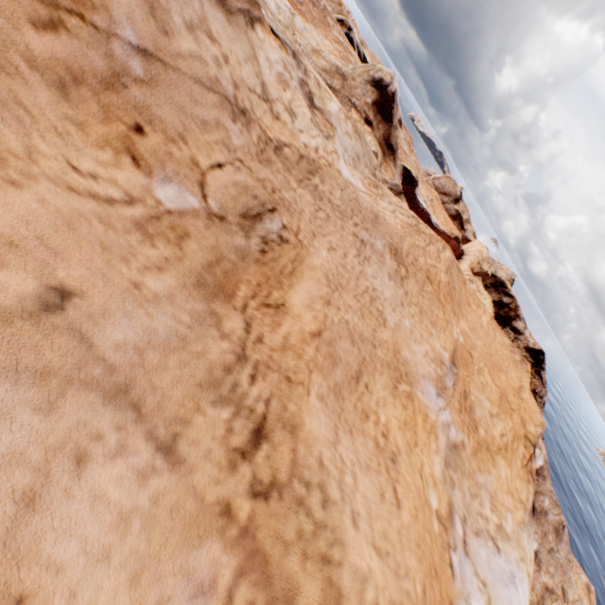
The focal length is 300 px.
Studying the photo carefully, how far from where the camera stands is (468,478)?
6477 mm

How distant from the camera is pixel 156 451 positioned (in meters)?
2.91

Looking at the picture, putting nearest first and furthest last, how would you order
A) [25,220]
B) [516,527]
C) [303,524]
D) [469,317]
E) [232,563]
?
[25,220], [232,563], [303,524], [516,527], [469,317]

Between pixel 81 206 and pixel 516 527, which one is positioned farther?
pixel 516 527

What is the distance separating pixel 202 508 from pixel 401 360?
5.00 meters

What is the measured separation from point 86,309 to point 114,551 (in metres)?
1.93

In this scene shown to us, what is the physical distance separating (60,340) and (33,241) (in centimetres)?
85

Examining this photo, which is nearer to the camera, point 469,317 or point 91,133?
point 91,133

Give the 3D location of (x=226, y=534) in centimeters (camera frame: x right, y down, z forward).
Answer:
(-70, 214, 279)

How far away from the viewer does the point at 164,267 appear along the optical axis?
12.3 feet

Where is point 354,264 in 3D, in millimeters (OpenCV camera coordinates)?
(1184, -880, 6953)

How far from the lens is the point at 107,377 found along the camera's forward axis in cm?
267

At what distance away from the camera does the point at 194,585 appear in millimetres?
2555

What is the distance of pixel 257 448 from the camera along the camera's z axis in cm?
344

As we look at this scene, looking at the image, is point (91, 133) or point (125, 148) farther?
point (125, 148)

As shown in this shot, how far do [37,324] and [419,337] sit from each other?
7.02 metres

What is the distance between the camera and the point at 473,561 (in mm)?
5293

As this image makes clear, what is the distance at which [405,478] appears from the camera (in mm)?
4758

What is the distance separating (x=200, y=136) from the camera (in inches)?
190

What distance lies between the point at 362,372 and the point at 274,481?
282 cm

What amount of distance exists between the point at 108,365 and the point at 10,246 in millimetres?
1177

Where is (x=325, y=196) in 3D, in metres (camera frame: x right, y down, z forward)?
(0.55, -2.52, 7.18)

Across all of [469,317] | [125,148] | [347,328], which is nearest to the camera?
[125,148]
